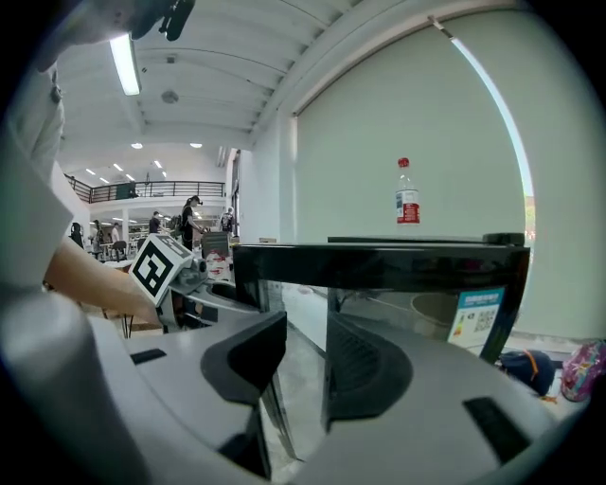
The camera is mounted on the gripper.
From the camera, how far is the point at (294, 134)? Tell me briefly.
Answer:
Roughly 1.51 metres.
Tell me if the point at (321, 186) is nearer to the camera than 0.9 metres.
Answer:
no
The point at (431, 178) and the point at (285, 110): distance? Tell me briefly.
Answer:
~1.83 metres
Is the point at (431, 178) farther from the camera than the point at (311, 215)?
Answer:
no
